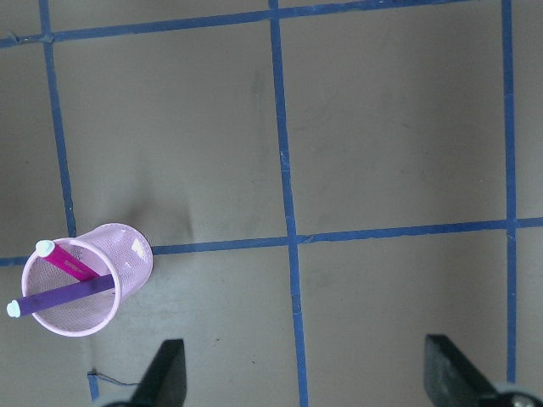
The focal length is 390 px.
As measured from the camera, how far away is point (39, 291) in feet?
1.214

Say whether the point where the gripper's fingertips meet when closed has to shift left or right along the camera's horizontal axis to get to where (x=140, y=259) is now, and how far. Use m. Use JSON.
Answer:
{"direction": "left", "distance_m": 0.151}

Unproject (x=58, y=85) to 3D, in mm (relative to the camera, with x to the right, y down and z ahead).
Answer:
(-232, -128, 426)

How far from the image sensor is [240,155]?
42.8 cm

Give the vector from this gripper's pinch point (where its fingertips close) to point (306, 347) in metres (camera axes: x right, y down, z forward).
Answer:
(0.026, 0.107, 0.292)

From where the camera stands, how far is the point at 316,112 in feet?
1.378

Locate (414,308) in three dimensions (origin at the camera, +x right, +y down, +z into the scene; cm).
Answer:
(15.8, 11.7, 44.2)

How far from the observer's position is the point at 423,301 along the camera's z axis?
0.441m

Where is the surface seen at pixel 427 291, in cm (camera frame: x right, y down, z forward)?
(17.1, 9.8, 43.9)

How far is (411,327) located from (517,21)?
13.52 inches

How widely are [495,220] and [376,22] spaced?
0.246 meters

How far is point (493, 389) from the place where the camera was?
4.43 inches

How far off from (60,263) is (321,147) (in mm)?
275

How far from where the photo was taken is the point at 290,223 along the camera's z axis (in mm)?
435

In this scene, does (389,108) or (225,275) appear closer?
(389,108)

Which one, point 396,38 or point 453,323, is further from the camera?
point 453,323

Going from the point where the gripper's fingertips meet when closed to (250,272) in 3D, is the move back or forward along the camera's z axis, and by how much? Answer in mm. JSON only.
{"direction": "forward", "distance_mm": 284}

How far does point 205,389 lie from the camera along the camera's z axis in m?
0.463

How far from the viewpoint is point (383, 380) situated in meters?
0.454

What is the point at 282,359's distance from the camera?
1.492 feet

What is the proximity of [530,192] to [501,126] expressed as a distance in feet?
0.257

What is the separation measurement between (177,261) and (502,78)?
1.311 ft

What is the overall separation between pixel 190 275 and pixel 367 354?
222 mm

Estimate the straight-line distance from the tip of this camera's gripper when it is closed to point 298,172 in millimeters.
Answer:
284

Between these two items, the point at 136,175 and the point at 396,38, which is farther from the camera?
the point at 136,175
